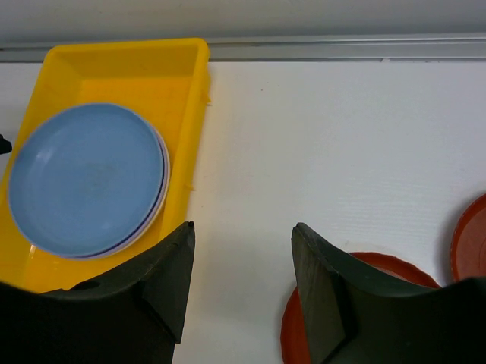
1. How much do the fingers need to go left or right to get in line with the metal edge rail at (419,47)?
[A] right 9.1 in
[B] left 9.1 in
[A]
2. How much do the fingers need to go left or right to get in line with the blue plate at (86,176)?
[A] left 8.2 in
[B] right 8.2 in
[A]
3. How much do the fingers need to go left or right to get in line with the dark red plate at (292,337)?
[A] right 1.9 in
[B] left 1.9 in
[A]
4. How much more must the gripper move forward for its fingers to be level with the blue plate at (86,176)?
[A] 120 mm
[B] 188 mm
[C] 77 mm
[B]
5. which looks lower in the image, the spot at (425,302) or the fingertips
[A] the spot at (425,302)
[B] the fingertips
[A]
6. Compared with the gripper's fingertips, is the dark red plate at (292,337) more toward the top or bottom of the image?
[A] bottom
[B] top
[A]
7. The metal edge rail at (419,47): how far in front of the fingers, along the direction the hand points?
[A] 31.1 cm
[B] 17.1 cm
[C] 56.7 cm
[A]
